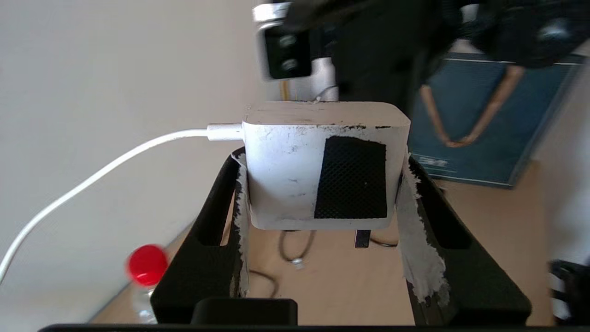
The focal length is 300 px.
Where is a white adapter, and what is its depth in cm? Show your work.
Pixel: (326, 148)
Edges: (247, 165), (402, 165)
Apparent span = 402 - 247 = 155 px
Real span ~ 5.8 cm
Distance from the camera = focal length * real span / apparent span = 300 * 5.8 / 155 = 11.2 cm
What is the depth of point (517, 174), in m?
0.58
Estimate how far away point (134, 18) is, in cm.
39.9
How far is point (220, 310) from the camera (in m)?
0.06
